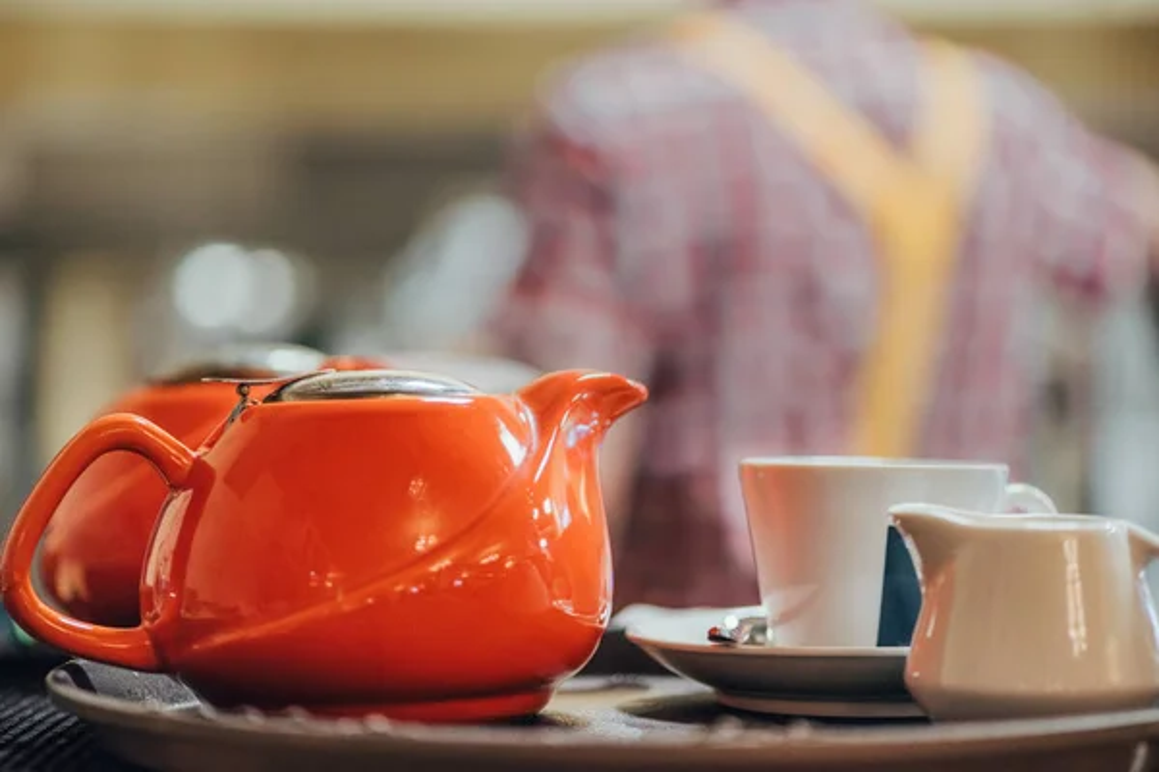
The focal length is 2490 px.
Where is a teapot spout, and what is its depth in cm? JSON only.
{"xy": [582, 400], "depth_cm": 83.7}
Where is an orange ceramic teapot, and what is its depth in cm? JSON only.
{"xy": [134, 487], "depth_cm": 87.7}
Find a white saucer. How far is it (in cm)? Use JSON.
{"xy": [777, 670], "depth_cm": 85.3}
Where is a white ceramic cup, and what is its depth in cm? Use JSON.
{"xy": [848, 533], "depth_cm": 87.4}
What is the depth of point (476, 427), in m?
0.80
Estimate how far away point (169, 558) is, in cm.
80.1
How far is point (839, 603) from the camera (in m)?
0.88
